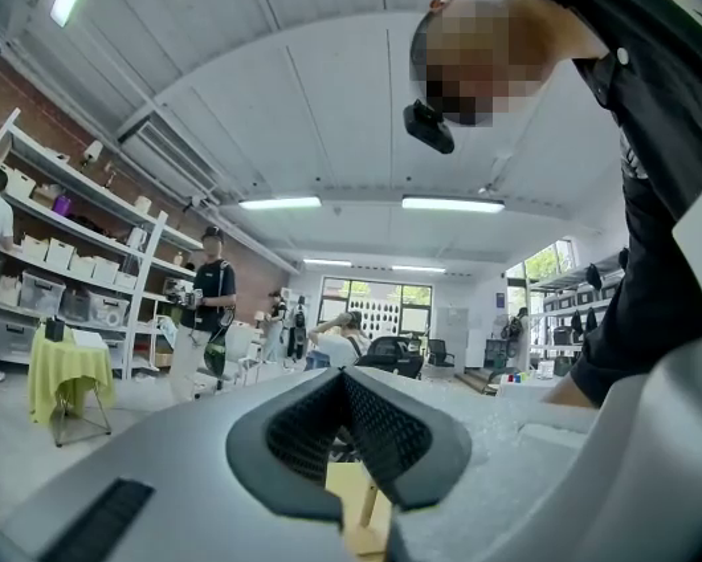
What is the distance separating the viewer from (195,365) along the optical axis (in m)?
1.409

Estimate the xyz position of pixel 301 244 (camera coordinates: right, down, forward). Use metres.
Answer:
(-1.253, -0.914, 4.894)

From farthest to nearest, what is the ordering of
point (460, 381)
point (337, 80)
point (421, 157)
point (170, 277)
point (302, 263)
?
point (302, 263), point (460, 381), point (170, 277), point (421, 157), point (337, 80)

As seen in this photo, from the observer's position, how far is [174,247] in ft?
8.508

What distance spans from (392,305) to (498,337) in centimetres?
346.0

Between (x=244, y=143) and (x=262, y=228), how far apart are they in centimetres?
253.5

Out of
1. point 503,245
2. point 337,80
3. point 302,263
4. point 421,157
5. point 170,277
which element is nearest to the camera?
point 337,80

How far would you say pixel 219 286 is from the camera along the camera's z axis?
1517 millimetres

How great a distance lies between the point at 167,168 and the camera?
73.34 inches

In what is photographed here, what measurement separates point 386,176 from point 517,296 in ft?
20.632

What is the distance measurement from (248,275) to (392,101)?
4.710 meters

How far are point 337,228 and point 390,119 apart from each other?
8.326 ft

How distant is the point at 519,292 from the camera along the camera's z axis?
5.587 m

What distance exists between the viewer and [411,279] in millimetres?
6129

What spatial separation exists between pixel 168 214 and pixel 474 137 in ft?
14.001

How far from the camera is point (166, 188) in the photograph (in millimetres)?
2194

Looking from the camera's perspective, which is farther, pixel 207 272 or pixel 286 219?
pixel 286 219

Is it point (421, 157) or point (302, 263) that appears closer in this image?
point (421, 157)

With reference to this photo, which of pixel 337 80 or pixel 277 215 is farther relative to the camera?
pixel 277 215

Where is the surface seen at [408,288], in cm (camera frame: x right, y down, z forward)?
(182.3, 24.2, 623.0)

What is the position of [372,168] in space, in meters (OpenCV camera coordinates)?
(0.273, -1.359, 2.213)

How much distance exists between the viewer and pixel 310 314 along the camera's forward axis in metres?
6.220

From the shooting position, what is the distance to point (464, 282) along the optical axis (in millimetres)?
5774
